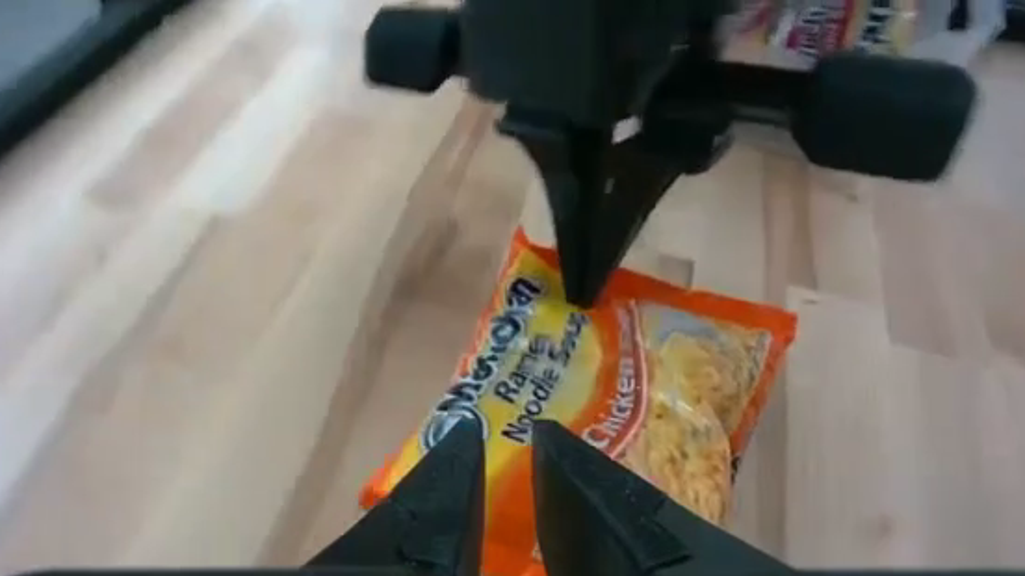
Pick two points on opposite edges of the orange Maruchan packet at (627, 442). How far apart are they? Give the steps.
Actual span ≈ 9.6 cm
Edges: (454, 378), (731, 481)
Apparent span = √((731 - 454)² + (481 - 378)²) = 296 px
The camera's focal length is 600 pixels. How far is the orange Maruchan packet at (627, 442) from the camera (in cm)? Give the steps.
Depth = focal length · actual span / apparent span = 600 · 9.6 / 296 = 19.5 cm
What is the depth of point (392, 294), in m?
0.272
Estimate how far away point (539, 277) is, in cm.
24.2
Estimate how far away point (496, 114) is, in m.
0.348
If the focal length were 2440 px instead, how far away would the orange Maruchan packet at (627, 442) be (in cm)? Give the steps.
Depth = focal length · actual span / apparent span = 2440 · 9.6 / 296 = 79.1 cm
